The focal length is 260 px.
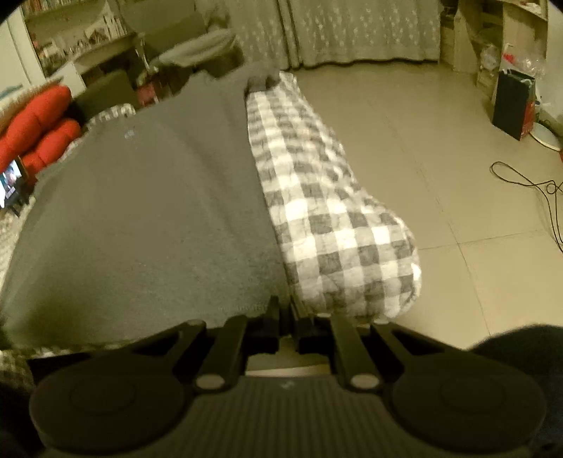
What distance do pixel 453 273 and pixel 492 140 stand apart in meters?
0.813

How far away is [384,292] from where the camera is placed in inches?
8.02

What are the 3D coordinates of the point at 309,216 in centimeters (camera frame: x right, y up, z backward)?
(1.7, 2.2, -20.3)

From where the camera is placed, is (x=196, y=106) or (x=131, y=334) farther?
(x=196, y=106)

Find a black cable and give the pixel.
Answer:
(525, 182)

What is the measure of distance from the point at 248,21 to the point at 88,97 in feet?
4.510

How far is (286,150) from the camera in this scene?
0.817 ft

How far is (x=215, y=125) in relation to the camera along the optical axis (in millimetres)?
318

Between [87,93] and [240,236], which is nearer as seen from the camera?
[240,236]

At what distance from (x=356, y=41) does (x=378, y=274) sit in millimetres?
1965

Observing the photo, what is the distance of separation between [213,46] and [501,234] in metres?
1.600

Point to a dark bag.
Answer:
[513,102]

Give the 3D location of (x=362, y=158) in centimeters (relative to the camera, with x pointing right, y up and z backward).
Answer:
(26.7, 30.4, -87.9)

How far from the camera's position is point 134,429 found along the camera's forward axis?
0.035 meters

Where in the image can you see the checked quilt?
[334, 225]

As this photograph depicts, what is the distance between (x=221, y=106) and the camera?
0.356m

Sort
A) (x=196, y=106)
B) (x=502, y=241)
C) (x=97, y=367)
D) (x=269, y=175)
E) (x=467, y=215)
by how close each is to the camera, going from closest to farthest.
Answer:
(x=97, y=367) < (x=269, y=175) < (x=196, y=106) < (x=502, y=241) < (x=467, y=215)

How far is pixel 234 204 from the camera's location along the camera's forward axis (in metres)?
0.220

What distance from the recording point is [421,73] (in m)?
1.390

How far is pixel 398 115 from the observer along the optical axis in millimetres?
1046
